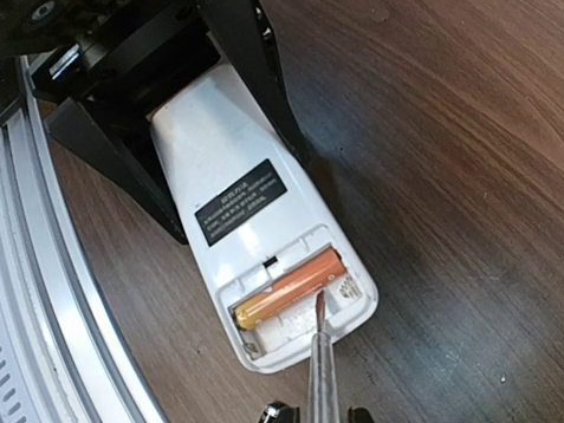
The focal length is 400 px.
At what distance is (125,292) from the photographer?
0.230 metres

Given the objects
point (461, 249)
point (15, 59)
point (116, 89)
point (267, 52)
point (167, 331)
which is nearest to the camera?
point (267, 52)

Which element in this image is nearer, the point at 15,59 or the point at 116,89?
the point at 116,89

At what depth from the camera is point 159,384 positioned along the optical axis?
0.204 meters

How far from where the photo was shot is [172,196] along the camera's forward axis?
16.5 centimetres

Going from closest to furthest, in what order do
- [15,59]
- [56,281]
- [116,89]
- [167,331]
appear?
1. [116,89]
2. [167,331]
3. [56,281]
4. [15,59]

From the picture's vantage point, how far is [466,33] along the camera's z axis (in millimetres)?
244

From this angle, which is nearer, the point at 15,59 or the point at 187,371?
the point at 187,371

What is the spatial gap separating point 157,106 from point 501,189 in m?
0.188

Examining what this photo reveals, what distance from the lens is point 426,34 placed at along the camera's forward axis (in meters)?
0.251

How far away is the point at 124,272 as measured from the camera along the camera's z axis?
9.25 inches

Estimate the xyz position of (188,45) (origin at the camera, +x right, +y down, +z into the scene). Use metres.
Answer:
(-0.045, -0.077, 0.174)

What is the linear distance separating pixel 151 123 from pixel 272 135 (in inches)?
2.64

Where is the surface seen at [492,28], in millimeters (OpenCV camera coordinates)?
(150, -133, 241)

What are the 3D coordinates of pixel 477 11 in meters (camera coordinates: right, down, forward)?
(0.144, -0.152, 0.251)

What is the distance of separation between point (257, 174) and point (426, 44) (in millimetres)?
177

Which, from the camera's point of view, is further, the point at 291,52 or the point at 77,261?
the point at 291,52

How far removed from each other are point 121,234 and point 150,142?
91 millimetres

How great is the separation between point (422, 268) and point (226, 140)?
11.6 cm

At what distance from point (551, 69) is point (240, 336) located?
0.257m

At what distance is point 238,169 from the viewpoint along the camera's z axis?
15.3 cm

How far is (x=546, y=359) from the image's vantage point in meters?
0.160

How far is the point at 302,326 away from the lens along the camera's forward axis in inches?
5.26
